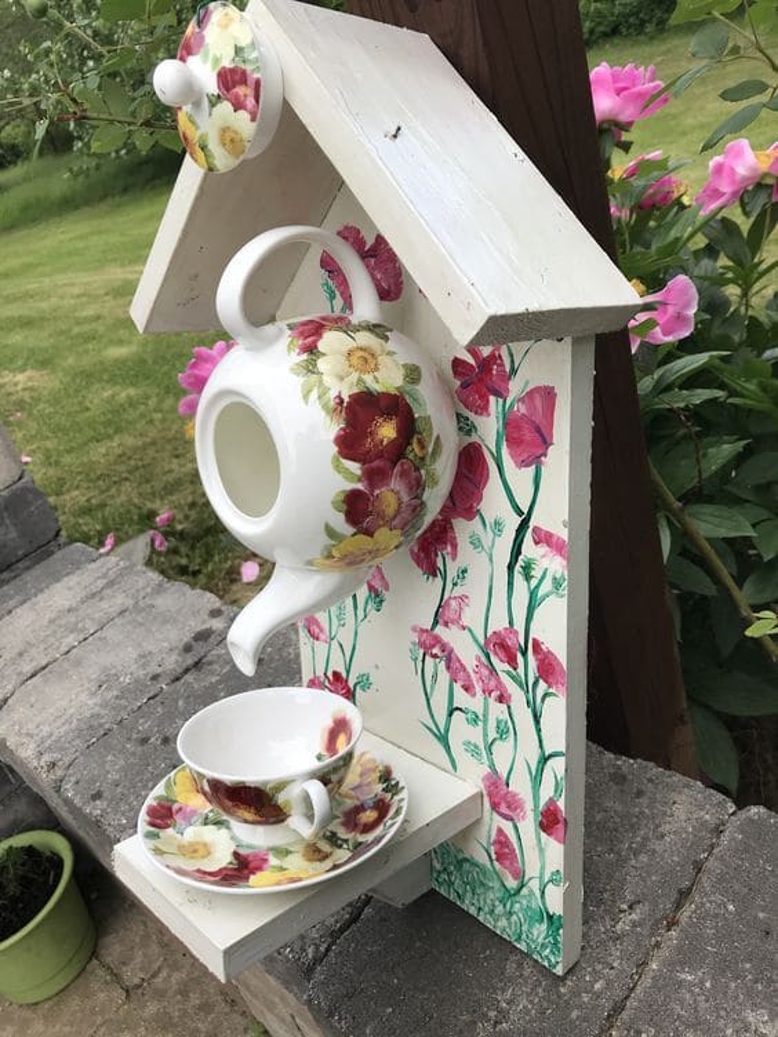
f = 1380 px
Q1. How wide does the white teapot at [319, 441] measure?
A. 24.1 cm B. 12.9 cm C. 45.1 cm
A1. B.

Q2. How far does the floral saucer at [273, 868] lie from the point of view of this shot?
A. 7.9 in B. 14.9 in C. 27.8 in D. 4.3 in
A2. C.

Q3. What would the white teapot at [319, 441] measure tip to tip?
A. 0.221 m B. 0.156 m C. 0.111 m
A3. A.

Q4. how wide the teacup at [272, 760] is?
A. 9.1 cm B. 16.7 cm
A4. A.

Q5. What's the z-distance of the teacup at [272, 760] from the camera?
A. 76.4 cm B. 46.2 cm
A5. A.

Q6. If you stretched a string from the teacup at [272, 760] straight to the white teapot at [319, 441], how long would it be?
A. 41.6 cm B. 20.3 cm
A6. B.

